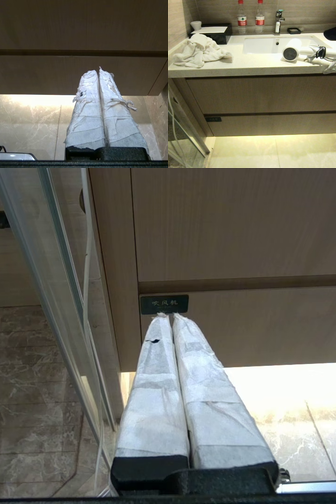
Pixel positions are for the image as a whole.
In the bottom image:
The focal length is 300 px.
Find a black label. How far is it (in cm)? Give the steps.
Position in the image: (164, 303)
Edge pixels: (140, 305), (188, 304)
Size in the image = √((188 - 140)² + (305 - 304)²) = 48 px
Actual size ≈ 10.1 cm
Distance = focal length · actual size / size in the image = 300 · 10.1 / 48 = 63.1 cm
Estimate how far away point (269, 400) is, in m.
0.986
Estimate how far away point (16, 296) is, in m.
1.195
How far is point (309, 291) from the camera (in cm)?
60.9
